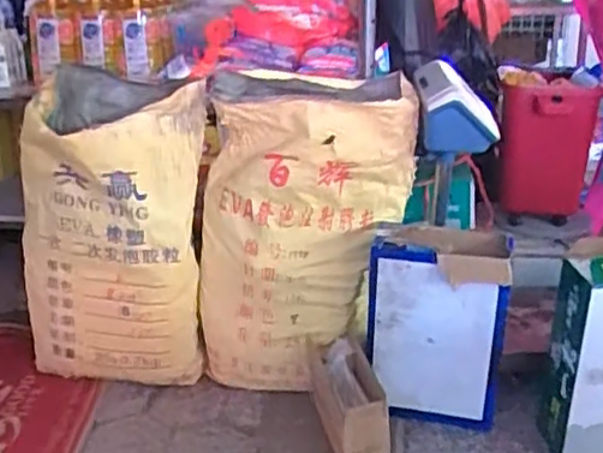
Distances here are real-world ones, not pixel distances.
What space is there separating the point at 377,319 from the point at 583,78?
0.81m

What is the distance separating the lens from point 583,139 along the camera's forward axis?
187.7 cm

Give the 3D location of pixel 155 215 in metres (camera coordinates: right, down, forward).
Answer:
(-0.297, -0.022, 1.513)

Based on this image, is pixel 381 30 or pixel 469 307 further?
pixel 381 30

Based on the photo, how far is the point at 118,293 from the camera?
1.59 meters

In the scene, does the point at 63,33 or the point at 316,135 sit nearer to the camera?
the point at 316,135

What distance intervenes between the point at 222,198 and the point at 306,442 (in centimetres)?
53.8

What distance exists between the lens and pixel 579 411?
1.41 metres

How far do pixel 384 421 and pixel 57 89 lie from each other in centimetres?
98.6

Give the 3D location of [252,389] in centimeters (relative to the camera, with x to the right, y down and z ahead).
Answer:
(-11.0, 36.9, 168.7)

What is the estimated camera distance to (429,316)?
1478mm

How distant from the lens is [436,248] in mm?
1407

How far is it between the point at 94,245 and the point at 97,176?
17.0 cm

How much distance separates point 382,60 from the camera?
5.490ft

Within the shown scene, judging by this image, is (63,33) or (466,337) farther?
(63,33)

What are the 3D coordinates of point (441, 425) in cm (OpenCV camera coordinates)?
(29.4, 41.9, 157.0)

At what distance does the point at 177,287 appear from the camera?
158.3cm

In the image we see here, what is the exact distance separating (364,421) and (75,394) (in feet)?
2.36

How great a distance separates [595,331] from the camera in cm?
133.9

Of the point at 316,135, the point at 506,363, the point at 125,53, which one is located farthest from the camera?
the point at 125,53

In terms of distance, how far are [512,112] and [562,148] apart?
15.7 cm

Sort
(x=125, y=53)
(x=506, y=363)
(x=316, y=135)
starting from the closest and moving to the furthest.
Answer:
(x=316, y=135) → (x=506, y=363) → (x=125, y=53)

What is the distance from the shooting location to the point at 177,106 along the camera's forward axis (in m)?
1.47
